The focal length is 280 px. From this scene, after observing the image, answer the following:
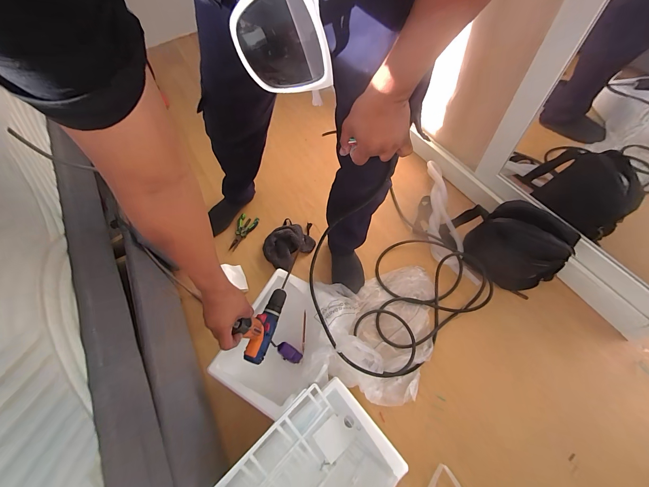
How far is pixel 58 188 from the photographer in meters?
0.715

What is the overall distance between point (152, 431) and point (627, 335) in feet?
3.882

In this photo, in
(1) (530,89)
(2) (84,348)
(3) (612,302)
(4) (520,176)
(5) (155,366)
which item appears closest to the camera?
(2) (84,348)

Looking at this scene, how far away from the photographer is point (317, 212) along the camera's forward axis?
3.563 ft

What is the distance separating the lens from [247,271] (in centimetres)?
97.2

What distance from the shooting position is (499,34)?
736 millimetres

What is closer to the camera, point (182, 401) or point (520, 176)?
point (182, 401)

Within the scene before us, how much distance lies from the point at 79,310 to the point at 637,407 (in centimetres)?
130.7

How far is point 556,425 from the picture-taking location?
71.5 cm

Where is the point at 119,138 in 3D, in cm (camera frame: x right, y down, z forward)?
(-18.9, -9.7, 26.3)

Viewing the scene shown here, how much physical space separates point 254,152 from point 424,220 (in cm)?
61.4

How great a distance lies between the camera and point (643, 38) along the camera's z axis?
788 mm

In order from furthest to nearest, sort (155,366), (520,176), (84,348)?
(520,176), (155,366), (84,348)

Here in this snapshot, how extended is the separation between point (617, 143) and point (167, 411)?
1.662 meters

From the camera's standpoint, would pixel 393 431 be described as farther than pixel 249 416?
No

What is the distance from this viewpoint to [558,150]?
107.8cm

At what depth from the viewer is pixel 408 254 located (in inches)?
37.70

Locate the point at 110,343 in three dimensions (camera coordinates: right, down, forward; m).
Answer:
(-0.413, 0.192, 0.549)

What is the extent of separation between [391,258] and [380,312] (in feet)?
0.630

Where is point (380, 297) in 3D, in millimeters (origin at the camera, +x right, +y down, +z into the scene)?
(176, 169, 896)

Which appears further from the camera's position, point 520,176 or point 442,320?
point 520,176

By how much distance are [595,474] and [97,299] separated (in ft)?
3.850

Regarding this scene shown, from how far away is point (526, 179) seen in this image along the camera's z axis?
40.33 inches
